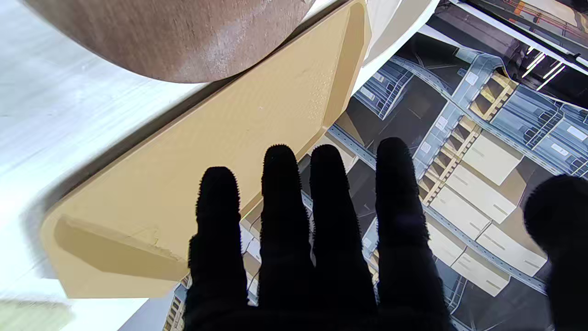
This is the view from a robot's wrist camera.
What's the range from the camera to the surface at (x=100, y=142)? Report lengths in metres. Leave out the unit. 0.15
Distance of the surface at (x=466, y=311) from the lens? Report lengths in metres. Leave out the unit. 0.55
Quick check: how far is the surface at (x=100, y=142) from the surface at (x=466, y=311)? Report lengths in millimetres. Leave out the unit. 721
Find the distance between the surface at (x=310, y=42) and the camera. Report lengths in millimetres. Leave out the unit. 271
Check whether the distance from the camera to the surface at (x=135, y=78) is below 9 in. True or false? True
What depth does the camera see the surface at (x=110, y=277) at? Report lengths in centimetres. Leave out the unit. 19
